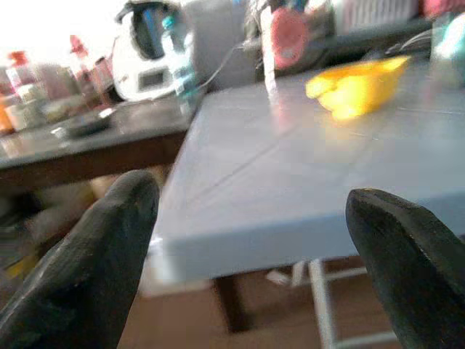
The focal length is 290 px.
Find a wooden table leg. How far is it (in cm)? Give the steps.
Location: (235, 315)
Endpoints: (220, 307), (241, 301)
Size in pixels = √((241 - 220)² + (307 - 301)²) = 22 px
Real size ≈ 6.9 cm
Depth = focal length · real size / size in pixels = 290 · 6.9 / 22 = 91.0 cm
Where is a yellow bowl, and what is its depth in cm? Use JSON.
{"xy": [352, 90], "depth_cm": 39.4}
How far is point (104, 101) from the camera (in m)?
1.179
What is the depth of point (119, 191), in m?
0.082
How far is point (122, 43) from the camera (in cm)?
107.6
